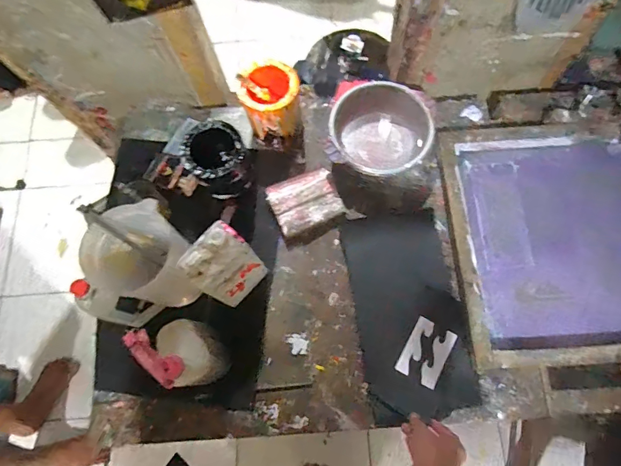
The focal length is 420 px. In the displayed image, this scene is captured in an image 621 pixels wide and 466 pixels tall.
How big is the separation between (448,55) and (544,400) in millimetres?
710

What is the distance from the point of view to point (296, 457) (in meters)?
1.295

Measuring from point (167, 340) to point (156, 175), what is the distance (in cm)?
38.0

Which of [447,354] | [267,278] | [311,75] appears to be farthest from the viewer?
[311,75]

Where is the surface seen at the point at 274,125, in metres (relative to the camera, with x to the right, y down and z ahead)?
(-0.069, -0.209, 0.829)

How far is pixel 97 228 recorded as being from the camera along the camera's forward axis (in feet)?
2.137

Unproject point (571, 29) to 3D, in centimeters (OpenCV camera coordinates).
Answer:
(53.1, -41.3, 82.7)

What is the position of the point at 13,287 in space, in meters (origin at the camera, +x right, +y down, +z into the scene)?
(-1.069, 0.198, 1.604)

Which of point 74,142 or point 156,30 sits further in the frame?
point 74,142

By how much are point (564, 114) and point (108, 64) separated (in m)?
0.954

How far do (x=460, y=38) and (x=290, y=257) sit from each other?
1.854 ft

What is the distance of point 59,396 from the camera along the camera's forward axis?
1.445 m

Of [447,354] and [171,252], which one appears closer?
[171,252]

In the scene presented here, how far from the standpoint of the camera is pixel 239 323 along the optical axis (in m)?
0.799

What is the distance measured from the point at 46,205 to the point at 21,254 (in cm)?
19.6

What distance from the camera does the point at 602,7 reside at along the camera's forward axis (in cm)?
79.3

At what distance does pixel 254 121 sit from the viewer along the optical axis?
827 mm

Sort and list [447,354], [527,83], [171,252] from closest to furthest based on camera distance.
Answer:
[171,252] < [447,354] < [527,83]

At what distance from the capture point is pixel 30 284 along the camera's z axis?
64.21 inches

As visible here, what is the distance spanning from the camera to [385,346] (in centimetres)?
75.0

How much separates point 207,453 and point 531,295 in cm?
109.1

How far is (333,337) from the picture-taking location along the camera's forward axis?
2.561 ft
